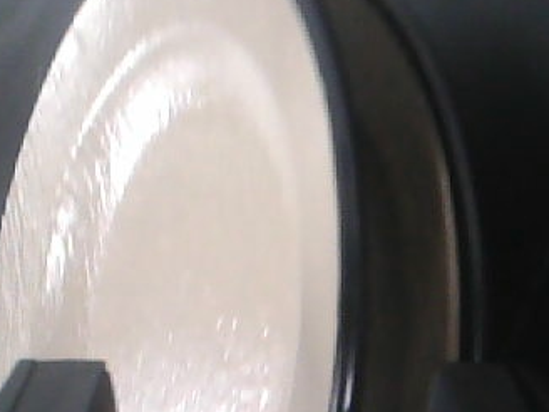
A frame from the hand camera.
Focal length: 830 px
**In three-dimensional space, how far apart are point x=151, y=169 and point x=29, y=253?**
3 in

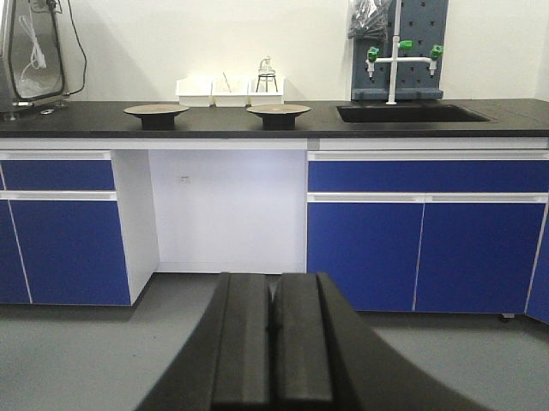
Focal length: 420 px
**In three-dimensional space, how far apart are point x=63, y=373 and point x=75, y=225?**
20 in

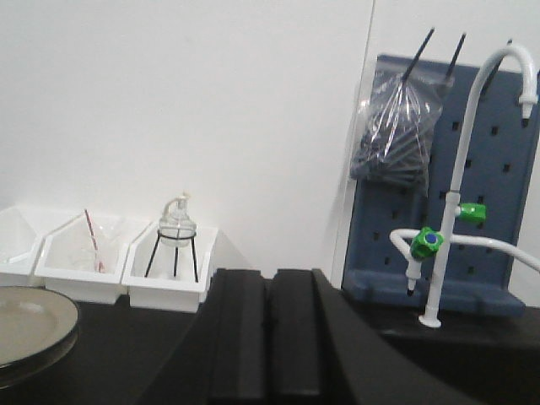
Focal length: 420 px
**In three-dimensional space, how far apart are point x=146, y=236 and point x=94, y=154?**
9 in

